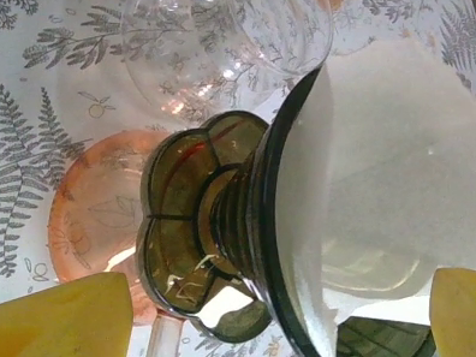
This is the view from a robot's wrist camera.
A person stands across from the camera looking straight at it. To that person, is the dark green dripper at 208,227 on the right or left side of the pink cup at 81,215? left
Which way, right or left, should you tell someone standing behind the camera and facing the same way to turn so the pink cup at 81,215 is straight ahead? left
